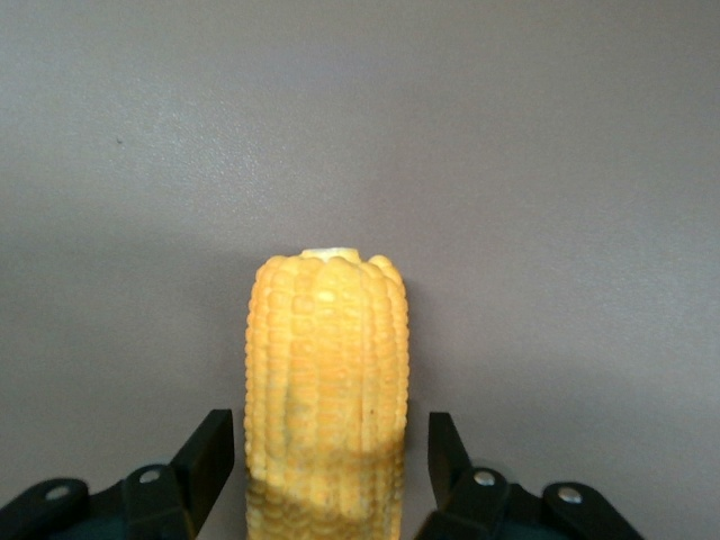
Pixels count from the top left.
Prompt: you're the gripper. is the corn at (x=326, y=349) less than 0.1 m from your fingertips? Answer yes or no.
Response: Yes

